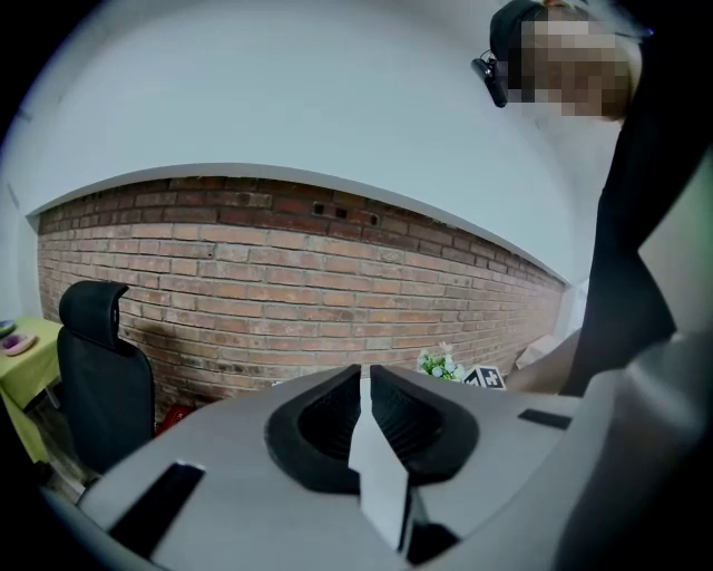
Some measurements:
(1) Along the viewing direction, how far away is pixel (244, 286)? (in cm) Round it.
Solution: Close to 49 centimetres.
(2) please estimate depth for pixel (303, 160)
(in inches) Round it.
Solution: It's roughly 14 inches from the lens.
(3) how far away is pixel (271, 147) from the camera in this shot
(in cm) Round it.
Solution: Close to 32 centimetres.
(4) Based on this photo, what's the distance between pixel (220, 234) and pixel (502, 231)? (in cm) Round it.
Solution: Close to 113 centimetres.
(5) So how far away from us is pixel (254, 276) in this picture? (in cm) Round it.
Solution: 49 centimetres or so.
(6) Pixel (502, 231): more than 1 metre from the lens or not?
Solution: nope
